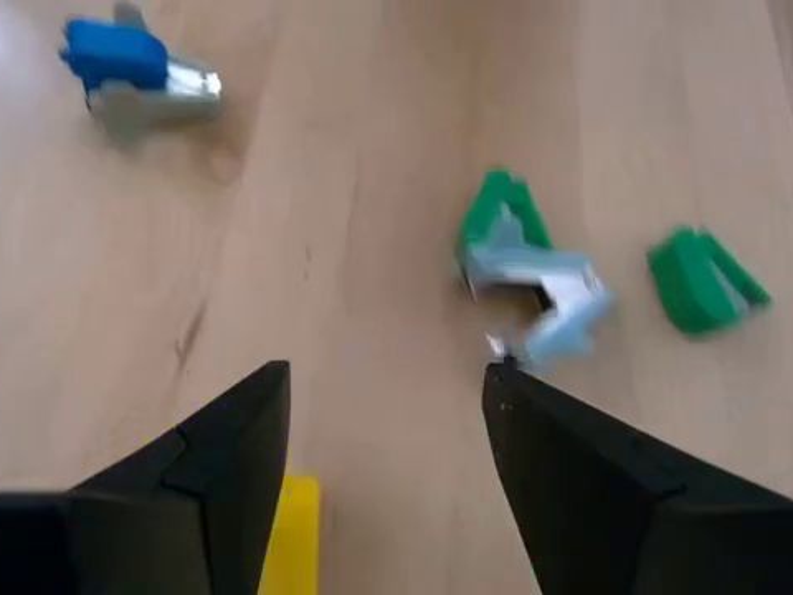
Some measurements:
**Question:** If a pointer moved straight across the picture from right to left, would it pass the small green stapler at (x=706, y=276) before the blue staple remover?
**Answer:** yes

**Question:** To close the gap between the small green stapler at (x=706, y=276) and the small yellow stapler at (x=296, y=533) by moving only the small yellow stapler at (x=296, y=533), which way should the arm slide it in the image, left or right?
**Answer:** right

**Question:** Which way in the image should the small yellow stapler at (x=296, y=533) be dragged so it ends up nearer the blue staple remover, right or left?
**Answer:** left

